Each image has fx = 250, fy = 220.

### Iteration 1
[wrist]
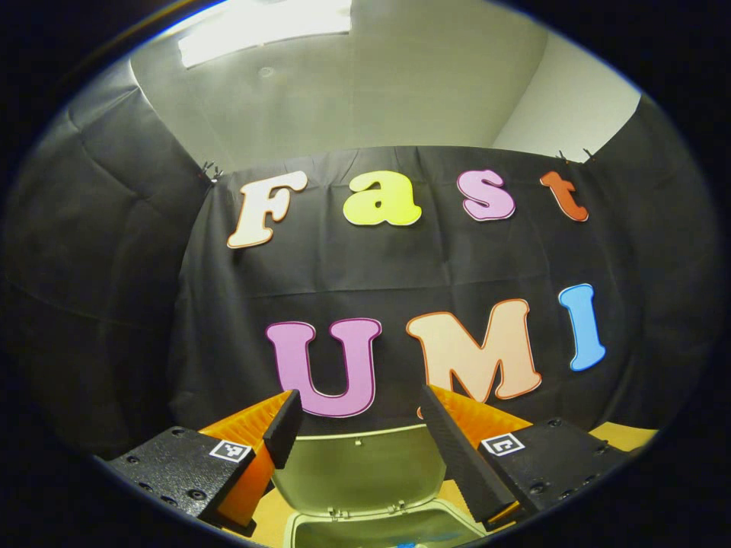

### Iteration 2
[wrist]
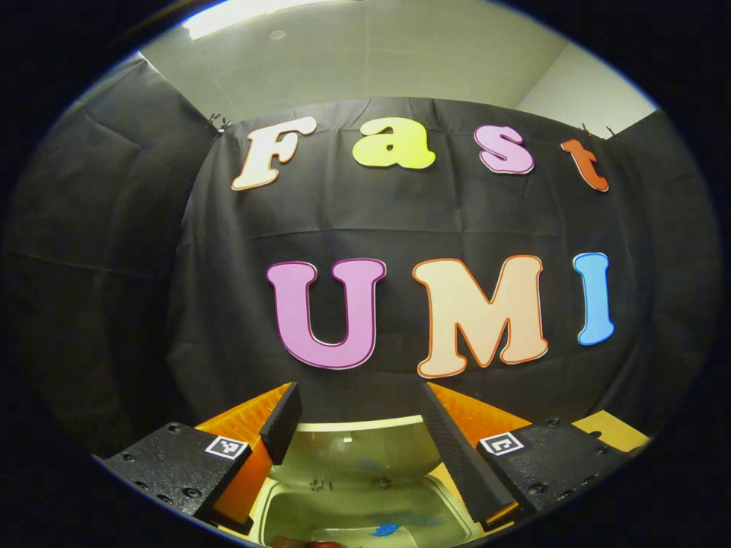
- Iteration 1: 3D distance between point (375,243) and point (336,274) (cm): 14
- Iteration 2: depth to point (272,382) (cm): 54
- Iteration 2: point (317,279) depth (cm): 54
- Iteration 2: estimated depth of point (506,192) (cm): 53
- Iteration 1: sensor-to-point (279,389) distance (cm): 51
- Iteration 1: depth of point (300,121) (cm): 159
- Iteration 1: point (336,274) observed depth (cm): 60
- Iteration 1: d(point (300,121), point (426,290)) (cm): 192
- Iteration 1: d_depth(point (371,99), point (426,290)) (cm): 89
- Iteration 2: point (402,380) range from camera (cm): 50
